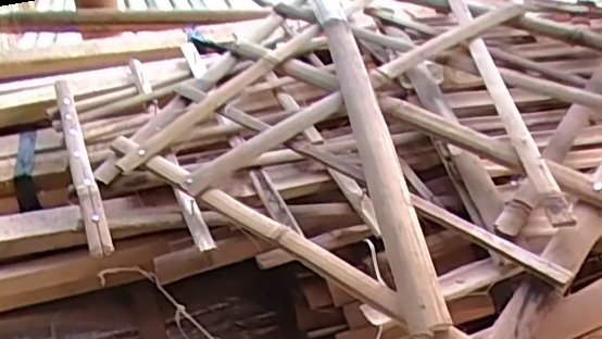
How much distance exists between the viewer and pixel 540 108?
79.0 centimetres

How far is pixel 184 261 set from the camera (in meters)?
0.670

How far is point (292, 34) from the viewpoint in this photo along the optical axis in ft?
3.273

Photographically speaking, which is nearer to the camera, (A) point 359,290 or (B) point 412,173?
(A) point 359,290

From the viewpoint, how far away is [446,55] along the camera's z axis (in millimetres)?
804

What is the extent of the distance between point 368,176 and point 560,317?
8.78 inches

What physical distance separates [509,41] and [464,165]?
321mm

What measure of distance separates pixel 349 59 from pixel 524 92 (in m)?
0.220

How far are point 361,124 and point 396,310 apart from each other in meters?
0.239

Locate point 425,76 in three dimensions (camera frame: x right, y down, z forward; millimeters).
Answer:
(162, -121, 819)

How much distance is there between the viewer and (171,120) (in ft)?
2.456

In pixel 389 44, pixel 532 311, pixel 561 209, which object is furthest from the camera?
pixel 389 44

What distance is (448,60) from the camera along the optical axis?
0.805m

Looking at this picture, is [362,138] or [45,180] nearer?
[362,138]

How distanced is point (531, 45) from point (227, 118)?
0.434 metres

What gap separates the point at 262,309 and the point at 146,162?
22.0cm

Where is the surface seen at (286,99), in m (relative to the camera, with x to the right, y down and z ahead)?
(-0.020, -0.094, 0.846)

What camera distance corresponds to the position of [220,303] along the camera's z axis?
75.2cm

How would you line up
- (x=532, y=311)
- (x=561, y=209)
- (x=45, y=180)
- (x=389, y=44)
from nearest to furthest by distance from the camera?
(x=532, y=311), (x=561, y=209), (x=45, y=180), (x=389, y=44)

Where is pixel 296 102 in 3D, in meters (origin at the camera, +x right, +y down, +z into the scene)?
(-0.007, -0.089, 0.840)

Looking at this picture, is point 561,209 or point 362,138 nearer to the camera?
point 561,209

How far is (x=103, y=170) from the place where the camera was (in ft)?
2.324

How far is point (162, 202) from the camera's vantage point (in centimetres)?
75.4
